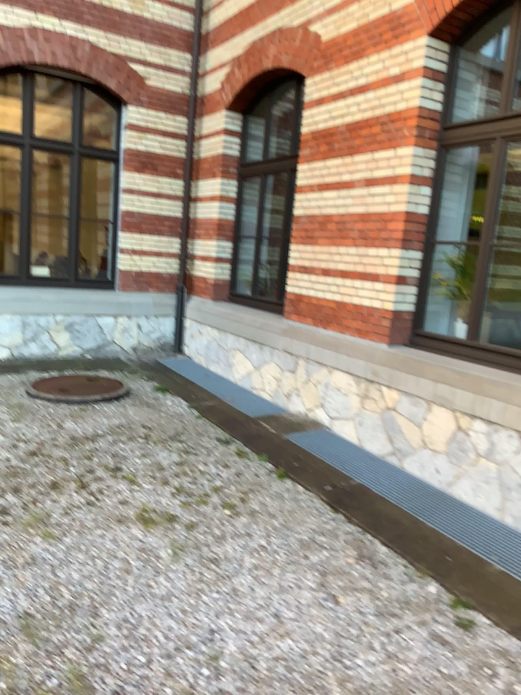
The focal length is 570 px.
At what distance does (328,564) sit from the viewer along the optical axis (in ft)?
9.82

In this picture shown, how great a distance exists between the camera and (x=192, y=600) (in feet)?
8.50

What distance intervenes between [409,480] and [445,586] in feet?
4.05

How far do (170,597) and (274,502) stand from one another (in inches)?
46.8

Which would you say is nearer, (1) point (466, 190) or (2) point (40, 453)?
(2) point (40, 453)

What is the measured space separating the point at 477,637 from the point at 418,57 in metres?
3.93

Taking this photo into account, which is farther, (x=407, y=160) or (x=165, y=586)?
(x=407, y=160)

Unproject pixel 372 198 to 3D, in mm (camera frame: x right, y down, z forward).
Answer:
(942, -1188, 4777)

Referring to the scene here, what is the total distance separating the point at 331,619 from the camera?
255 centimetres

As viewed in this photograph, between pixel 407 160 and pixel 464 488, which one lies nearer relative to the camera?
pixel 464 488

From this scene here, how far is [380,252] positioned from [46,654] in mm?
3676

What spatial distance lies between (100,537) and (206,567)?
0.62 metres

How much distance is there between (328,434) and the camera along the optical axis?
4965 mm

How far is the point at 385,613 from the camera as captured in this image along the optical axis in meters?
2.62

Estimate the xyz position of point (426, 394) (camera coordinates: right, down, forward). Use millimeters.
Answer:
(1229, 397, 4203)

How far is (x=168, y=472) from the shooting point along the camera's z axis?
157 inches

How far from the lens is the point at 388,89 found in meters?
4.57

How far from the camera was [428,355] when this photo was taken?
4.34 m

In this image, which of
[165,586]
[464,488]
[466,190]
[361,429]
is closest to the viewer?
[165,586]

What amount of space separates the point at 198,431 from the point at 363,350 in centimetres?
159

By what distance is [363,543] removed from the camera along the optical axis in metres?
3.27

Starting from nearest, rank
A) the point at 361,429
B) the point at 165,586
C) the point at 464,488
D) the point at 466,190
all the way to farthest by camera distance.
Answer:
the point at 165,586, the point at 464,488, the point at 466,190, the point at 361,429

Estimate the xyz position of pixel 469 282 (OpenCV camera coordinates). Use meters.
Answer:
(1.58, -0.43, 4.29)
